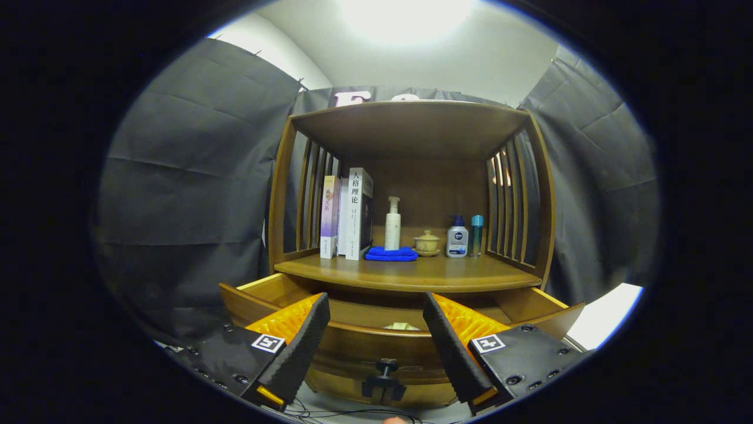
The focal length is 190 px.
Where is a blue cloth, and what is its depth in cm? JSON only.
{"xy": [403, 255], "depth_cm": 48.2}
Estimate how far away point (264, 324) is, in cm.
8.3
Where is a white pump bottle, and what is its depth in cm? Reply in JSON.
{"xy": [393, 217], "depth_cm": 54.7}
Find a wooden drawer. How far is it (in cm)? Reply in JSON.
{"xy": [351, 320], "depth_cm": 33.1}
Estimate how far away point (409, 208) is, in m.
0.65
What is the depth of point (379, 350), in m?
0.16
